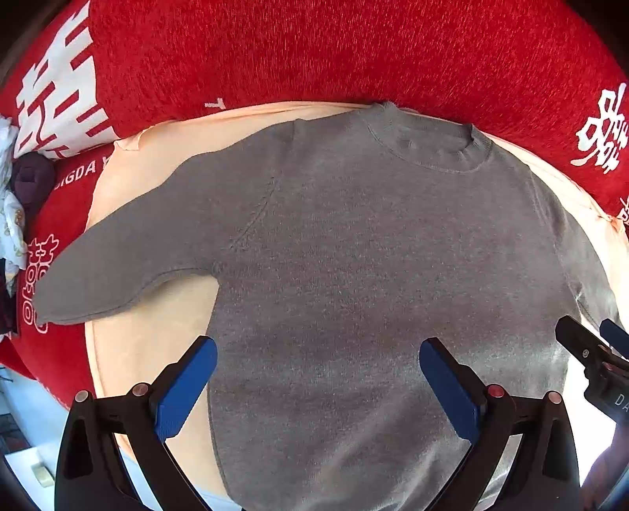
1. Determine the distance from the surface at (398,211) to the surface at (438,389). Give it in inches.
about 6.6 inches
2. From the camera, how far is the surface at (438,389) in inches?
about 3.3 inches
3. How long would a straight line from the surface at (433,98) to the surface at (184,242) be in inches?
about 12.4 inches
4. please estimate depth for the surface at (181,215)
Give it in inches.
about 8.5 inches
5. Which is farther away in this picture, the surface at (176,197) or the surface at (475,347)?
the surface at (176,197)
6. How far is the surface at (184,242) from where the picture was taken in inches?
about 8.2 inches
